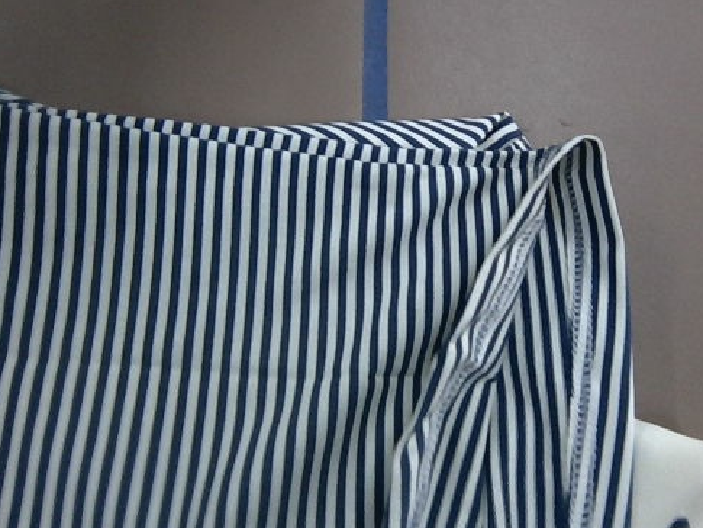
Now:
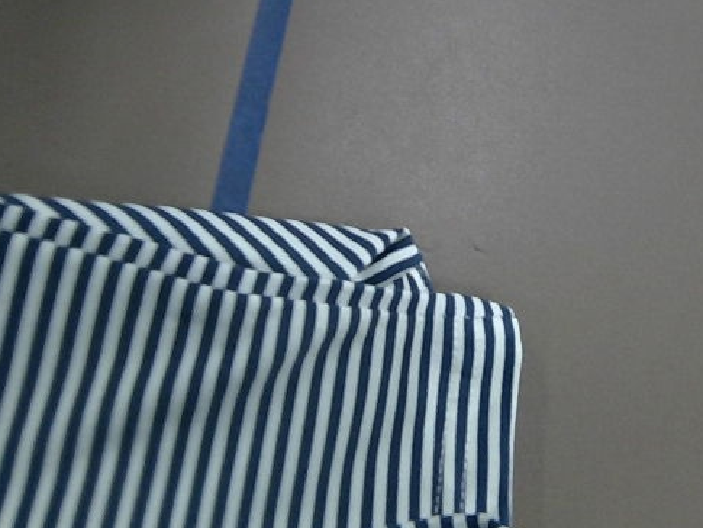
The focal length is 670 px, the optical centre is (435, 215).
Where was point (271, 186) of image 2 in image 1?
[402, 101]
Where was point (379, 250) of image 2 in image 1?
[489, 128]
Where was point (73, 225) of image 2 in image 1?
[280, 135]
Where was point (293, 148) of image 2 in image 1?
[411, 73]
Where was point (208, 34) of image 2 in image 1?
[334, 5]
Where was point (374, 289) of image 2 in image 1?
[492, 152]
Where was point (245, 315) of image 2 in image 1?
[405, 178]
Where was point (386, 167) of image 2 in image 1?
[481, 76]
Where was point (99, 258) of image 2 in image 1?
[301, 154]
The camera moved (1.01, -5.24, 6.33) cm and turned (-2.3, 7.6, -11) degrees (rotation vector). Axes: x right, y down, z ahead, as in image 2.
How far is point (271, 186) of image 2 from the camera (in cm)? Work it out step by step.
Match in image 1: (402, 101)
Lens distortion: small
Corrected for the turn = (402, 101) rotated by (2.3, -7.6, 11) degrees = (337, 59)
Disparity in y = 59 - 186 = -127 px
Pixels from centre = 59 - 215 = -156 px
Depth = (focal length * move down - pixels from centre * move ahead) / disparity = (670 * (-5.24) - (-156) * 6.33) / (-127) = (-3510.8 - (-987.48)) / (-127) = -2523.32 / (-127) = 19.9 cm
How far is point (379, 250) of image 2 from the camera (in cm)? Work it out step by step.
Match in image 1: (489, 128)
Lens distortion: small
Corrected for the turn = (489, 128) rotated by (2.3, -7.6, 11) degrees = (419, 104)
Disparity in y = 104 - 250 = -146 px
Pixels from centre = 104 - 215 = -111 px
Depth = (focal length * move down - pixels from centre * move ahead) / disparity = (670 * (-5.24) - (-111) * 6.33) / (-146) = (-3510.8 - (-702.63)) / (-146) = -2808.17 / (-146) = 19.2 cm
